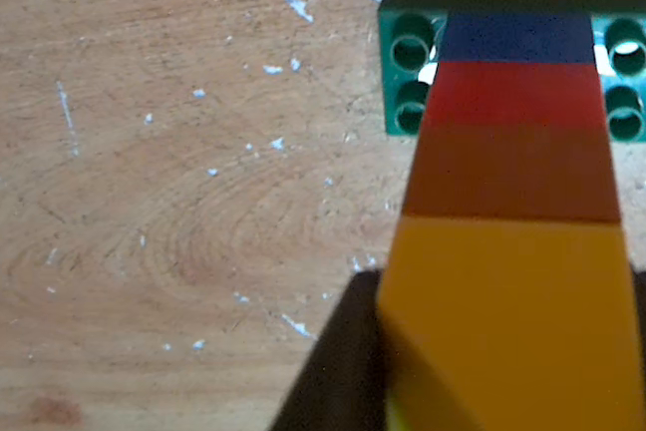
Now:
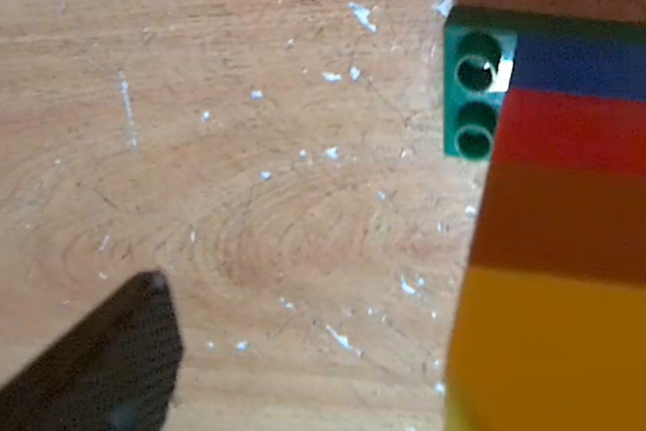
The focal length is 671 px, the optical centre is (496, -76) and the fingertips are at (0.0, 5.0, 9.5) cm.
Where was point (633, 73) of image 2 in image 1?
[556, 40]
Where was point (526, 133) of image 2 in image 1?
[454, 99]
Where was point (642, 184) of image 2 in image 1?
[562, 135]
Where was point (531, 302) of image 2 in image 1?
[459, 245]
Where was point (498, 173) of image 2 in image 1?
[428, 136]
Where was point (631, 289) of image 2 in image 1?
[551, 226]
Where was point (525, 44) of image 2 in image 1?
[456, 21]
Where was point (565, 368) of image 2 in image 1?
[484, 297]
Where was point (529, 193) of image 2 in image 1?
[457, 151]
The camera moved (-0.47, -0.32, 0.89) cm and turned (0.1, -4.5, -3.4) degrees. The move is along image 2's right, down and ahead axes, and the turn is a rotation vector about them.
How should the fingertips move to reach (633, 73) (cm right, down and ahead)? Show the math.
In image 1: (556, 40)
Lens distortion: small
With the camera's turn undone = (556, 40) rotated by (-0.1, 4.5, 3.4) degrees = (602, 47)
Shift in x = 602 − 633 = -31 px
Pixels from centre = 602 − 496 = 106 px
Depth = (focal length × move right − pixels from centre × move ahead) / shift = (671 × (-0.47) − 106 × 0.89) / (-31) = (-315.37 − 94.34) / (-31) = -409.71 / (-31) = 13.2 cm
Right of the camera ≈ 2.7 cm
Down from the camera ≈ 2.7 cm
Offset = (right, down, depth) − fingertips = (2.7, 2.7, 13.2) − (0.0, 5.0, 9.5) = (2.7, -2.3, 3.7) cm
Between the fingers? no
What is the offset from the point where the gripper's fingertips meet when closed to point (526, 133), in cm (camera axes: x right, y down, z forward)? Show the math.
In image 1: (454, 99)
Lens distortion: small
With the camera's turn undone = (454, 99) rotated by (-0.1, 4.5, 3.4) degrees = (496, 99)
Shift in y = 99 − 133 = -34 px
Pixels from centre = 99 − (-76) = 175 px
Depth = (focal length × move down − pixels from centre × move ahead) / shift = (671 × (-0.32) − 175 × 0.89) / (-34) = (-214.72 − 155.75) / (-34) = -370.47 / (-34) = 10.9 cm
Right of the camera ≈ 0.5 cm
Down from the camera ≈ 3.2 cm
Offset = (right, down, depth) − fingertips = (0.5, 3.2, 10.9) − (0.0, 5.0, 9.5) = (0.5, -1.8, 1.4) cm
Between the fingers? no
